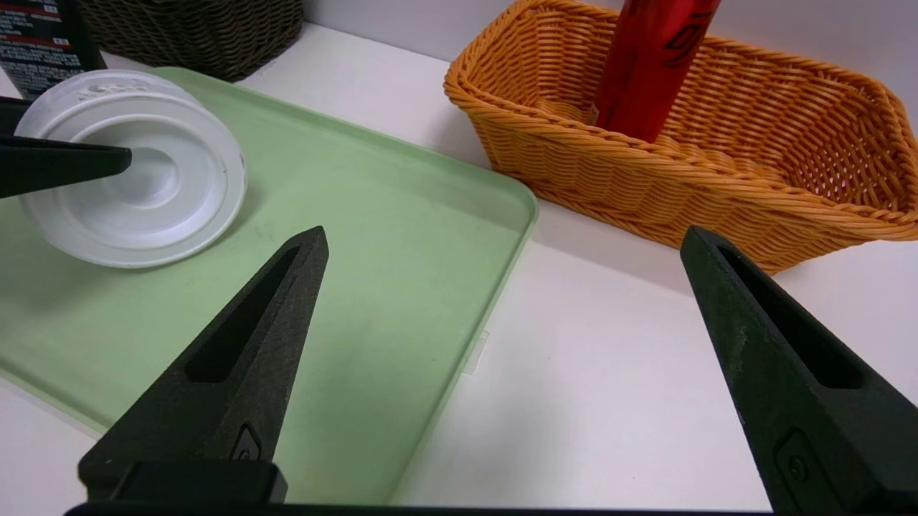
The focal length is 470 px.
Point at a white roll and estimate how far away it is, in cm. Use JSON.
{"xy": [143, 180], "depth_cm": 25.8}
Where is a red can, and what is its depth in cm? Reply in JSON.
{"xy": [648, 65], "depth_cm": 30.3}
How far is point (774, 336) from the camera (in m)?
0.080
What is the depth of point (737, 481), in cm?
23.1
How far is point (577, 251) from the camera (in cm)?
32.7
